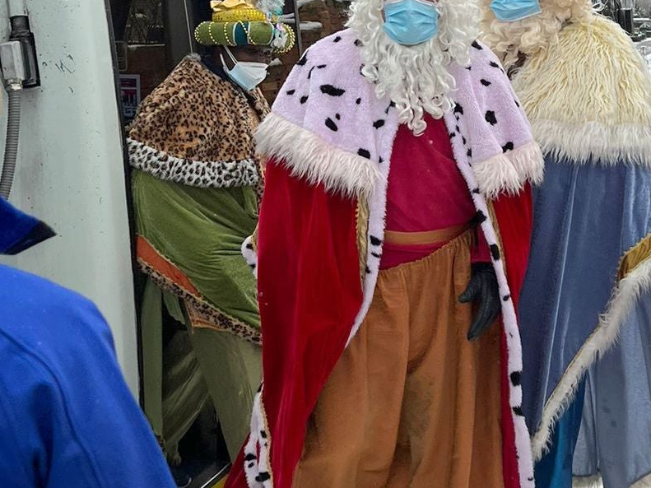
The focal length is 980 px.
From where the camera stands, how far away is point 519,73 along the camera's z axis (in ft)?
10.5

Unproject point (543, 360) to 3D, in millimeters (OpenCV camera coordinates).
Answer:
(686, 365, 3093)

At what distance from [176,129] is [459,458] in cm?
141

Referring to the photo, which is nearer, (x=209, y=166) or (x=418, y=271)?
(x=418, y=271)

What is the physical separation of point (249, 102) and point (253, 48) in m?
0.19

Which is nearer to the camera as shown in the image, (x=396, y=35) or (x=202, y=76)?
(x=396, y=35)

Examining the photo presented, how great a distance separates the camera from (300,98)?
278 centimetres

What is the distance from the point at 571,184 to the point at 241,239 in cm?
114

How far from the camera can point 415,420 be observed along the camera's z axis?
9.15 ft

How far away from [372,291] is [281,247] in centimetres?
29

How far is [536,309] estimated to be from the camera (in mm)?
3136

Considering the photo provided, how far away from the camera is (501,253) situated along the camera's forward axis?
2.76 meters

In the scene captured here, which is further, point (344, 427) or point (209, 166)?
point (209, 166)

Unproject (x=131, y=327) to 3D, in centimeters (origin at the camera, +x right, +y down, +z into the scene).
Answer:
(-66, 28, 333)

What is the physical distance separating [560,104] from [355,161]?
76 cm

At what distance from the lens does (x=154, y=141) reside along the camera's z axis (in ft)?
10.7

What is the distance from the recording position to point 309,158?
2.65 meters

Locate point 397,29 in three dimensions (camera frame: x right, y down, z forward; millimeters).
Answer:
(202, -599, 2779)

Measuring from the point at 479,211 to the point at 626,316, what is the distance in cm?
66

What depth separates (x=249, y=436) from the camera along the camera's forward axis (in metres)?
2.93

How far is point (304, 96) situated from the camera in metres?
2.78
